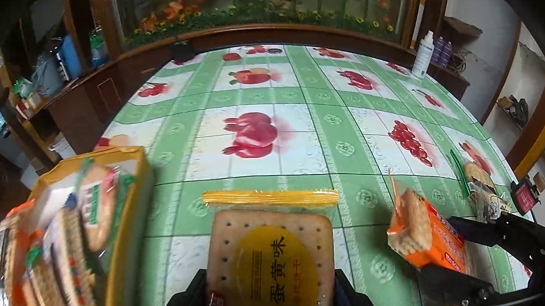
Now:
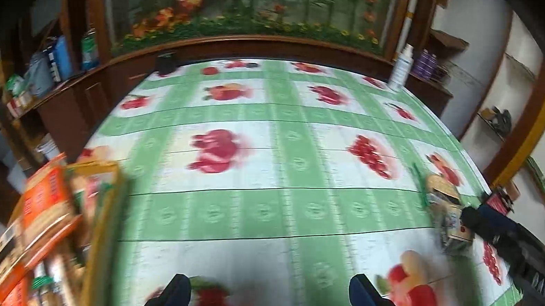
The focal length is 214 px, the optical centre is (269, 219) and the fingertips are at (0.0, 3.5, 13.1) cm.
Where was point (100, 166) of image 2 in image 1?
[122, 152]
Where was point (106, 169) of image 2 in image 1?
[127, 156]
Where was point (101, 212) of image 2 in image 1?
[125, 204]
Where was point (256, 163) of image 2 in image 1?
[298, 147]
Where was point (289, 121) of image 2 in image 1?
[326, 104]
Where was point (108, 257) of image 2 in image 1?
[134, 256]
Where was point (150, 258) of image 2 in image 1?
[185, 256]
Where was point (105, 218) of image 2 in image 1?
[130, 211]
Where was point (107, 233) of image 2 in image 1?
[133, 227]
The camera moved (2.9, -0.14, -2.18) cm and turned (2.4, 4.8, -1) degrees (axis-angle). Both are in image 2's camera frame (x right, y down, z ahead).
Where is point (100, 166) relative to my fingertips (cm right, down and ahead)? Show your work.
In image 1: (122, 152)
Lens distortion: too large to triangulate
Estimated depth ≈ 17.1 cm
Right of the camera ≈ -18.0 cm
Down from the camera ≈ -5.7 cm
From the fingertips = (right, down, depth) - fingertips = (-18.0, -5.7, 17.1) - (0.0, 3.5, 13.1) = (-18.0, -9.2, 4.0) cm
If I closed now, would that point be between the fingertips? no
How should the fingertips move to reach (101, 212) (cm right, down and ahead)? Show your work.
In image 1: (125, 204)
Lens distortion: too large to triangulate
Estimated depth ≈ 14.3 cm
Right of the camera ≈ -14.4 cm
Down from the camera ≈ -0.6 cm
From the fingertips = (right, down, depth) - fingertips = (-14.4, -0.6, 14.3) - (0.0, 3.5, 13.1) = (-14.4, -4.1, 1.2) cm
If I closed now, would that point be between the fingertips? no
